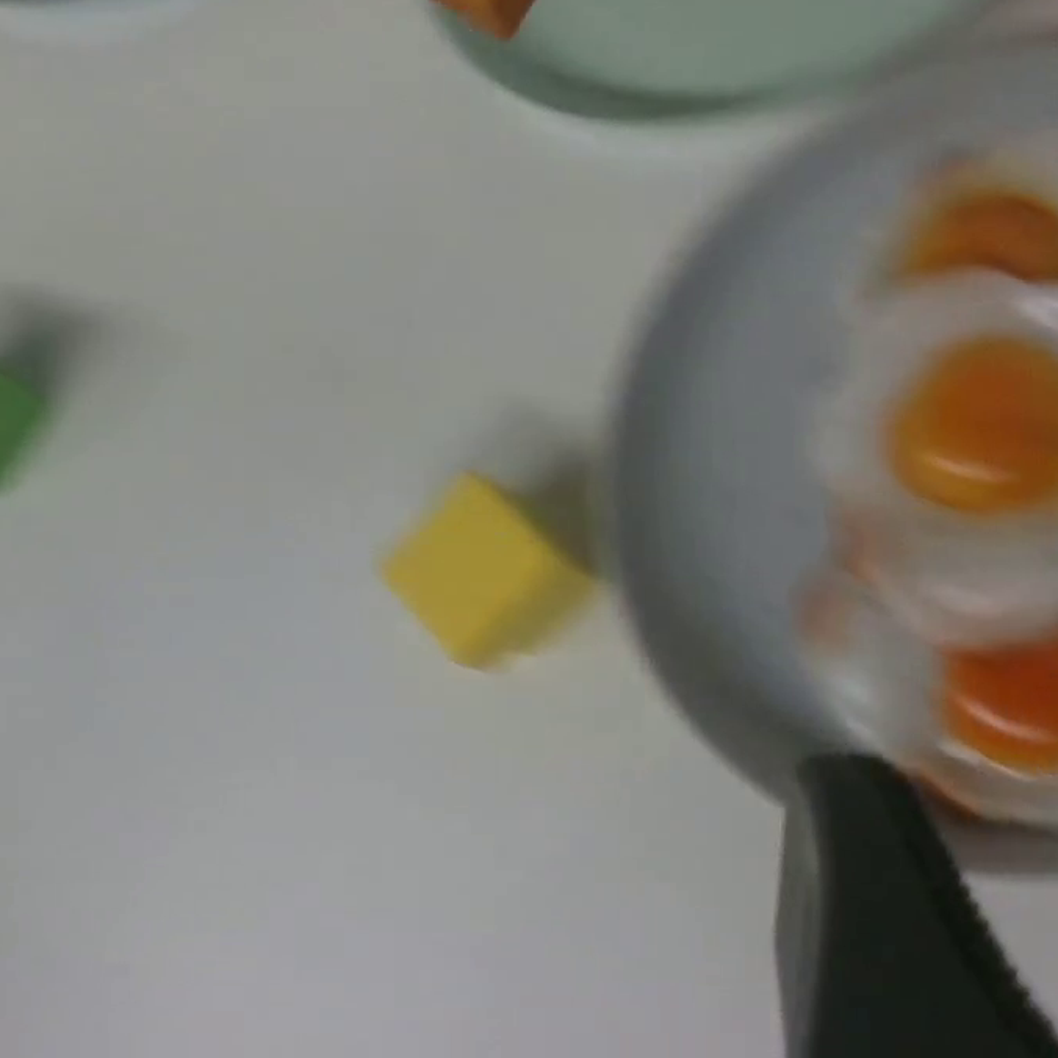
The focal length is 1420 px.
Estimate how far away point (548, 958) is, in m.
0.35
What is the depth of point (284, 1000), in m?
0.37
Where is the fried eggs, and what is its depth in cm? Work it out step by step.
Location: (999, 431)
Edges: (948, 644), (1008, 276)
Span in the image = √((1008 − 948)² + (644 − 276)²) = 373 px
Actual span ≈ 8.3 cm
Depth = focal length × actual span / span in the image = 1420 × 8.3 / 373 = 31.6 cm
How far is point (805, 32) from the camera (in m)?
0.37
